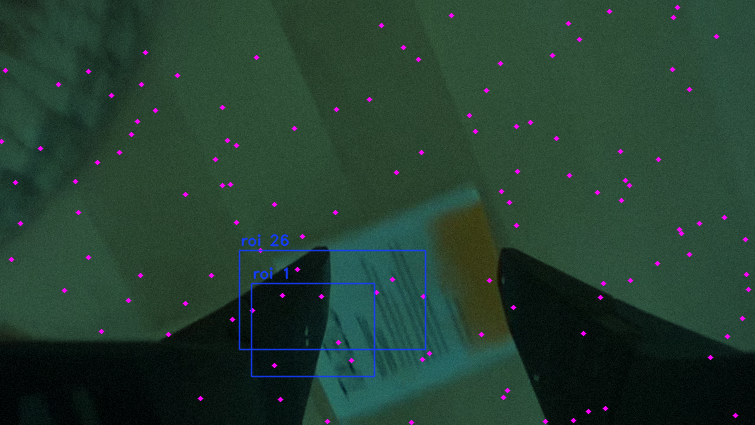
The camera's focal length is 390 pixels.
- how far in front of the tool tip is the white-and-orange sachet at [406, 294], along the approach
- 0.031 m.
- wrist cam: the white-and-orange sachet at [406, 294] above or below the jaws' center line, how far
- Down: 0.025 m.
